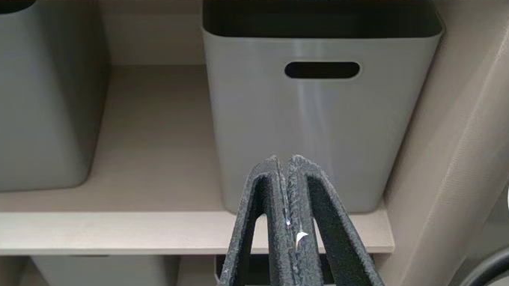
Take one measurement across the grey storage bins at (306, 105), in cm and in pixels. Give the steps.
Physical span ~ 23.3 cm
Endpoints: (212, 105), (415, 105)
Span in pixels = 415 - 212 = 203 px
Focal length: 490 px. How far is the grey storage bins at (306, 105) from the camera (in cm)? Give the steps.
Depth = focal length * physical span / span in pixels = 490 * 23.3 / 203 = 56.2 cm
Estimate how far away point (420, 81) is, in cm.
53.9
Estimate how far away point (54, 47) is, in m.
0.609
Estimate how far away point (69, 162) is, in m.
0.712
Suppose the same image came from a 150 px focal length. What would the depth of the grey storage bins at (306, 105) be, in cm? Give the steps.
Depth = focal length * physical span / span in pixels = 150 * 23.3 / 203 = 17.2 cm
